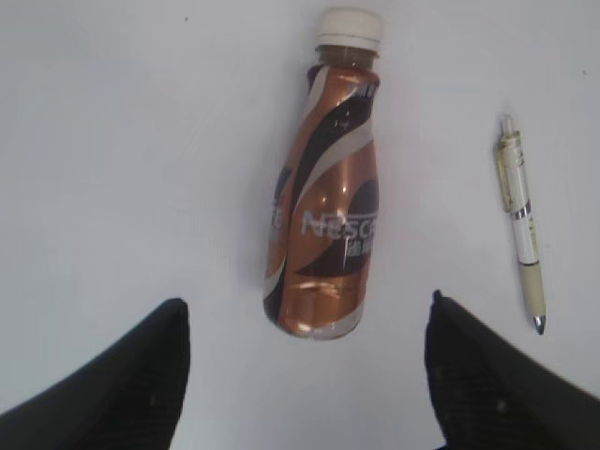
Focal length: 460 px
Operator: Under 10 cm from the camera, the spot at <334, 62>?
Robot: No.
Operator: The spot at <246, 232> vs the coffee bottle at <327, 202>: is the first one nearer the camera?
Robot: No.
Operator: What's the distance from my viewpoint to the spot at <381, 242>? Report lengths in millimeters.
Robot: About 291 mm.
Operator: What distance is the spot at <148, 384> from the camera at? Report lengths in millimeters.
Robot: About 91 mm.
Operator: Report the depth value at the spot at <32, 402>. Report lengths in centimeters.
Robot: About 7.4 cm.
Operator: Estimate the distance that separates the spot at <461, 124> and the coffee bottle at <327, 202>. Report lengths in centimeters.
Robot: About 11.0 cm.
